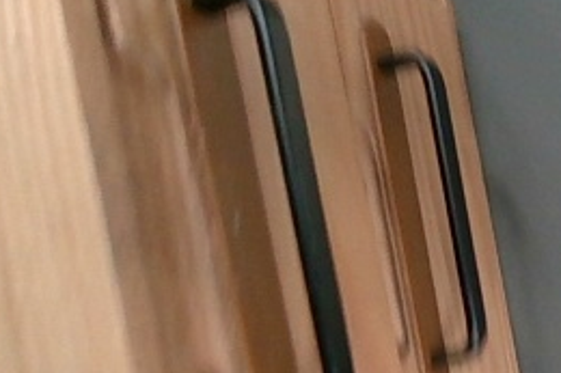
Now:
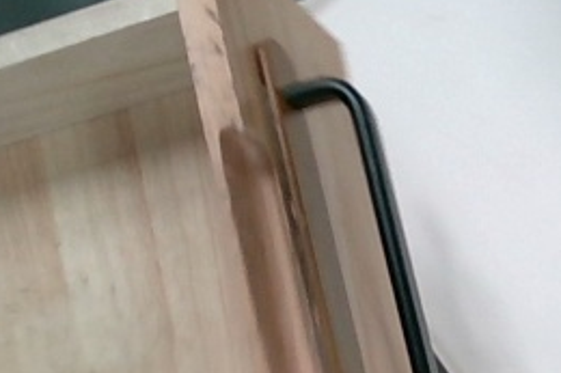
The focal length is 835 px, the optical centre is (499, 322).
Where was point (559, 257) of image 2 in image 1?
out of view
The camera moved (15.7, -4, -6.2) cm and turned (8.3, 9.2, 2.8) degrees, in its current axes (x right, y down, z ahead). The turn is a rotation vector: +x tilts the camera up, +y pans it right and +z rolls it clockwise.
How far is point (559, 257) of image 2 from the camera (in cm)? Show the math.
Match in image 1: out of view, so can't triangulate
Estimated depth ≈ 57.0 cm
